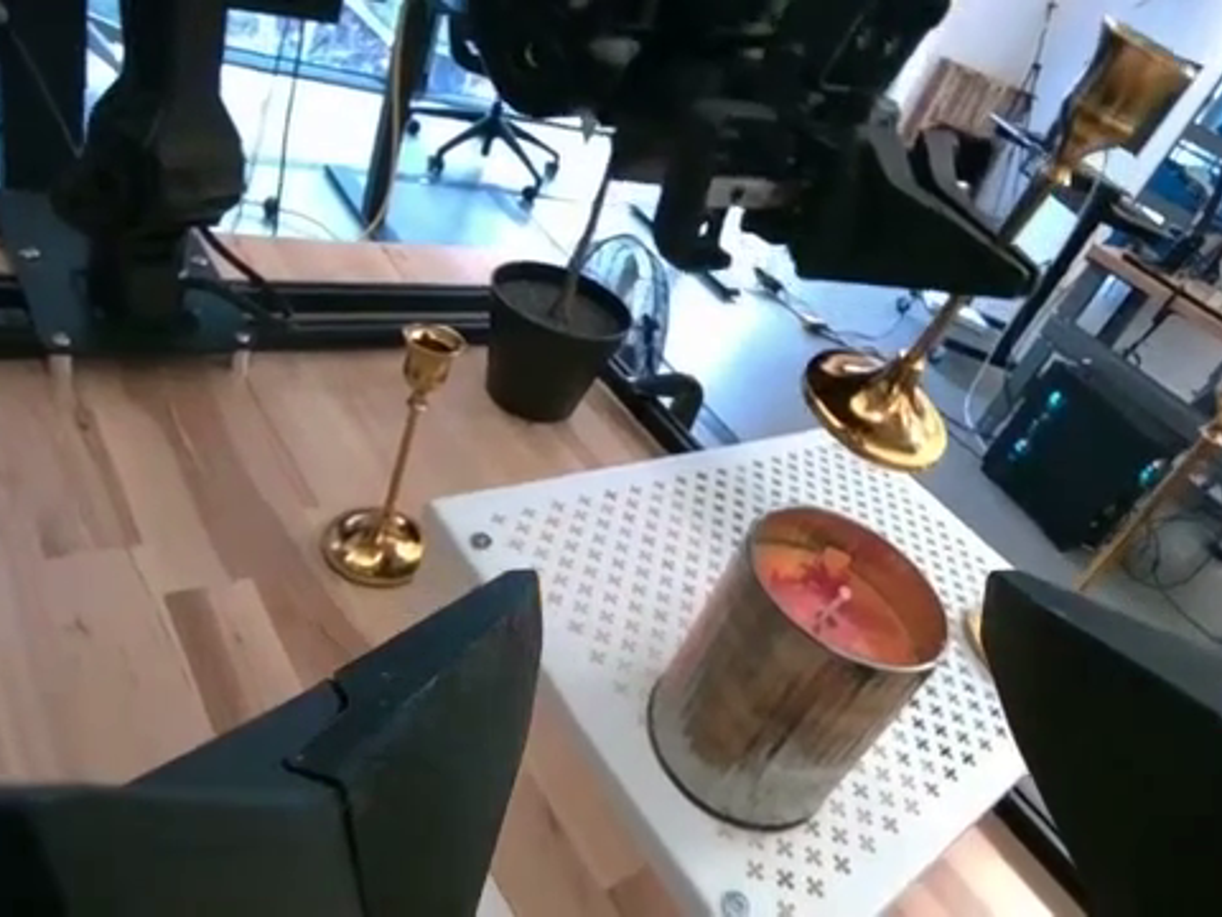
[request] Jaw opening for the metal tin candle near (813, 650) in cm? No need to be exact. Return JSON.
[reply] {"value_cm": 7}
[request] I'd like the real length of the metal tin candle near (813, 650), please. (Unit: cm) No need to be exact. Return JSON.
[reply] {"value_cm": 11}
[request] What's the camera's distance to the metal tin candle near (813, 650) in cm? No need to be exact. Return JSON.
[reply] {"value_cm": 25}
